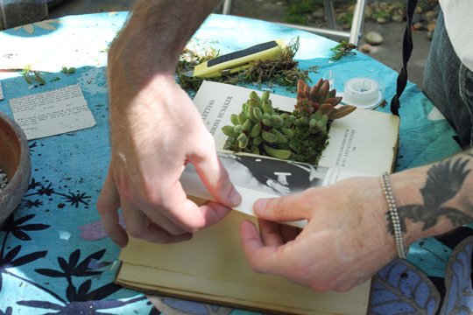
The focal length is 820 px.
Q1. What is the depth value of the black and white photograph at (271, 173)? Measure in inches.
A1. 31 inches

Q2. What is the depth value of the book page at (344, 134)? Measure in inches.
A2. 34 inches

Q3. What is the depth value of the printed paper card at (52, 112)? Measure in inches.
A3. 37 inches

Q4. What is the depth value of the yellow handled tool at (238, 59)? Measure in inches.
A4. 39 inches

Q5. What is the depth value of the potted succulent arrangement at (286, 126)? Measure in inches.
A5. 33 inches

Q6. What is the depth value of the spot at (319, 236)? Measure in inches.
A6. 28 inches

